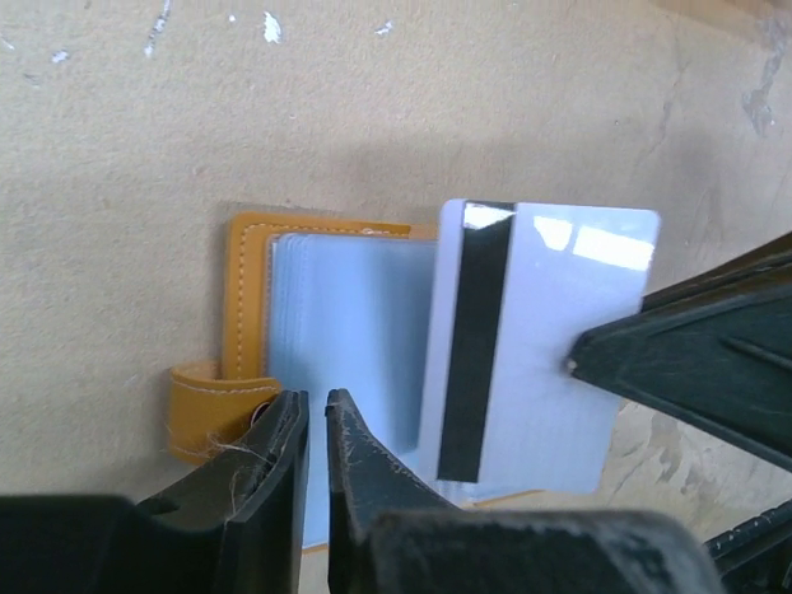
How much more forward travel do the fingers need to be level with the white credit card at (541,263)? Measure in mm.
24 mm

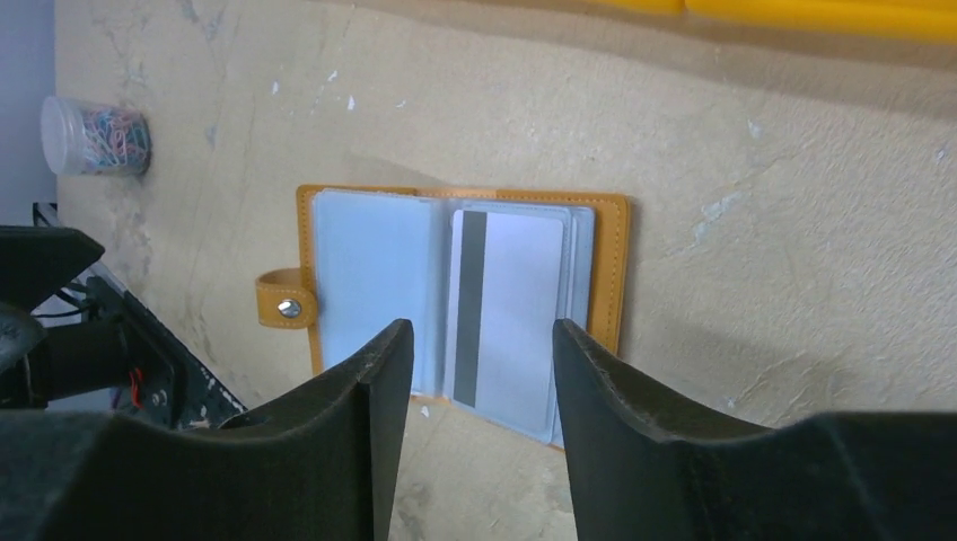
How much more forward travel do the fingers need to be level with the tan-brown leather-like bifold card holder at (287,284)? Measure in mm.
63 mm

